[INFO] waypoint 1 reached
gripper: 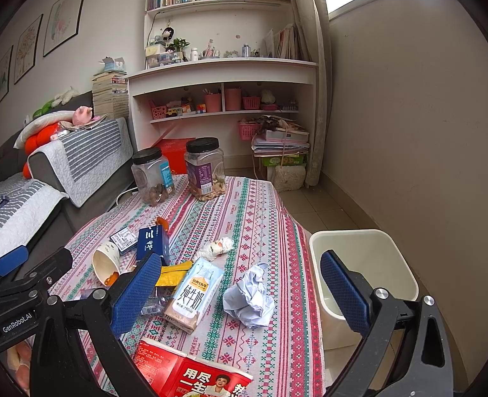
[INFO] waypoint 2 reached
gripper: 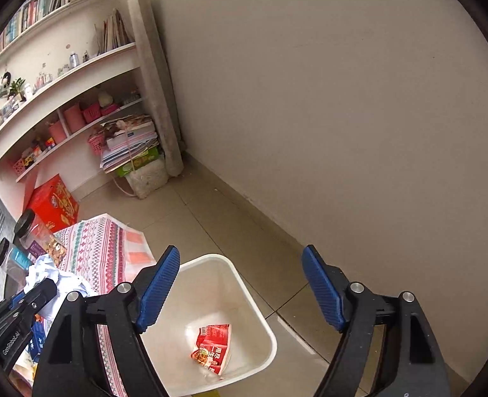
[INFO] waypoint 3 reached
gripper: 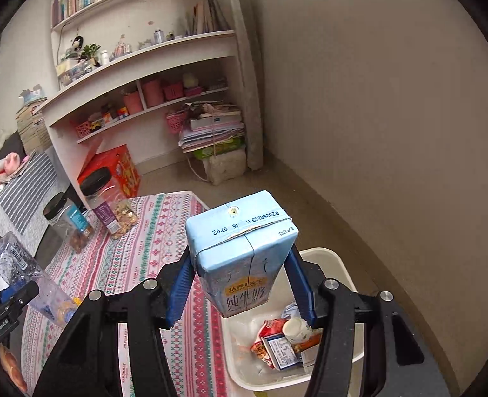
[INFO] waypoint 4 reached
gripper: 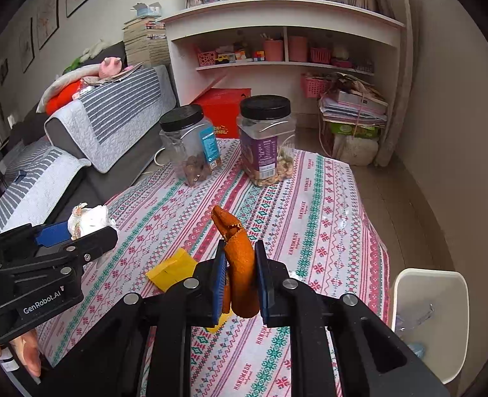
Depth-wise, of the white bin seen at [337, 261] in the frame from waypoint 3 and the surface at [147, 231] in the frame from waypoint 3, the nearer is the white bin seen at [337, 261] in the frame from waypoint 3.
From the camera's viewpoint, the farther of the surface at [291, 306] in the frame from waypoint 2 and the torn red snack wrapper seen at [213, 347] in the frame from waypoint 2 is the surface at [291, 306] in the frame from waypoint 2.
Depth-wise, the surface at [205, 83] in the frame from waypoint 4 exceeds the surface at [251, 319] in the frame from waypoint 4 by 77.5 cm.
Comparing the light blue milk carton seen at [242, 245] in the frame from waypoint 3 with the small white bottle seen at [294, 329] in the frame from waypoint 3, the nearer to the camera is the light blue milk carton.
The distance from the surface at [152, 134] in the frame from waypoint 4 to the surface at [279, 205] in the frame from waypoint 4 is 87.0 cm.
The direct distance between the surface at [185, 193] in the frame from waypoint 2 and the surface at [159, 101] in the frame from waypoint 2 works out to 45.2 cm.
